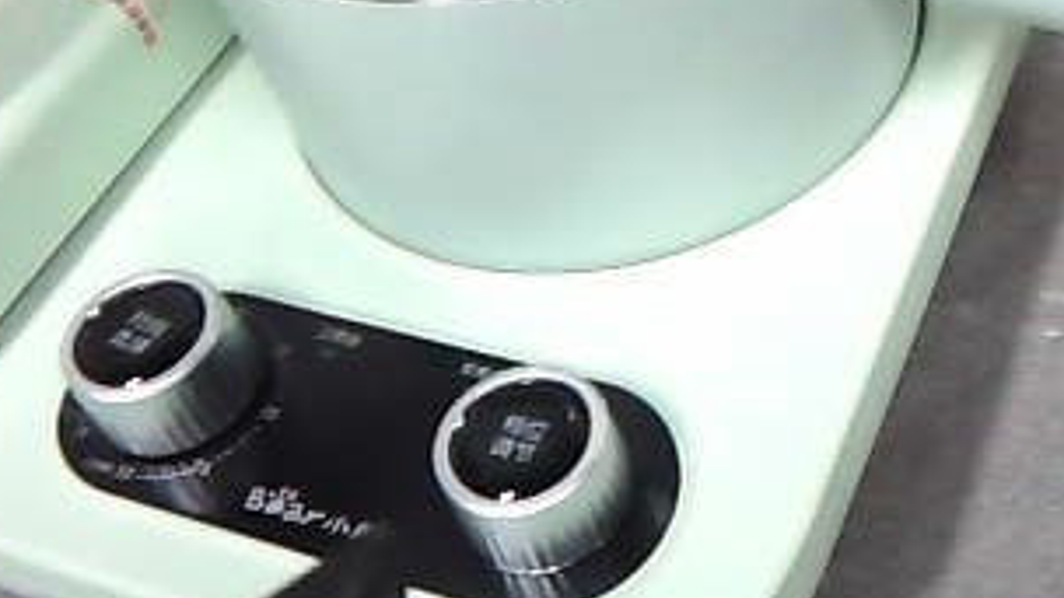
Tell me the distance from the viewpoint to the knob seen at (159, 361). Answer: roughly 0.308 m
Give me the width of the knob seen at (159, 361), please. Answer: roughly 0.038 m
